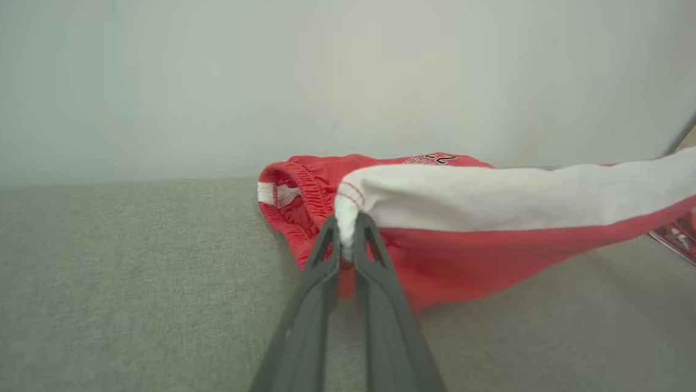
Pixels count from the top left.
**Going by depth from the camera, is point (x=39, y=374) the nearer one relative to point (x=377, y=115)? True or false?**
true

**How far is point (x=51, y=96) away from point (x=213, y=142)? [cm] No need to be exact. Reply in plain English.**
The vector from point (x=51, y=96) to point (x=213, y=142) has a length of 18 centimetres.

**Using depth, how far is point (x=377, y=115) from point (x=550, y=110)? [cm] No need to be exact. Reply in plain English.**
The actual distance between point (x=377, y=115) and point (x=550, y=110) is close to 41 centimetres.

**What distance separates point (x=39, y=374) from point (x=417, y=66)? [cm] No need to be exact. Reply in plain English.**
The 3D distance between point (x=39, y=374) and point (x=417, y=66) comes to 53 centimetres.

